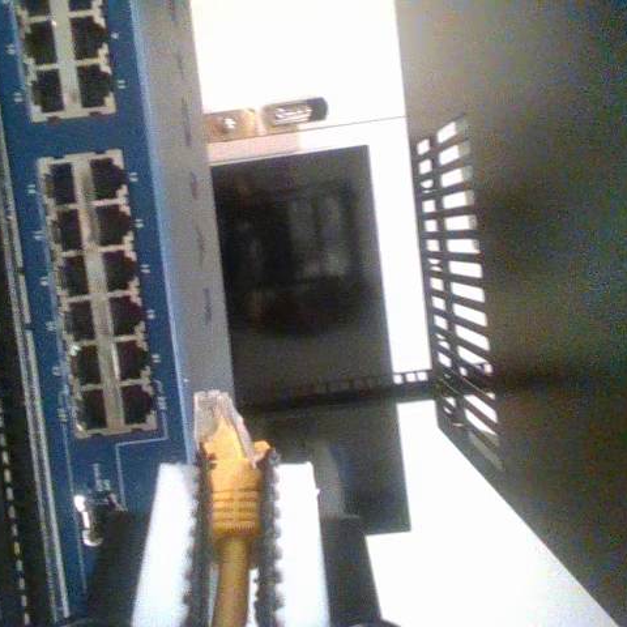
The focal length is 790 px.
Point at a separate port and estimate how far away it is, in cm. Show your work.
Position in the image: (107, 176)
Endpoints: (106, 159), (112, 198)
Apparent size = √((112 - 106)² + (198 - 159)²) = 39 px
Physical size ≈ 1.2 cm
Depth = focal length × physical size / apparent size = 790 × 1.2 / 39 = 24.3 cm
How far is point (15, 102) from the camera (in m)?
0.24
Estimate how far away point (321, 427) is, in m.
1.04
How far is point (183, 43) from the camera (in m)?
0.40
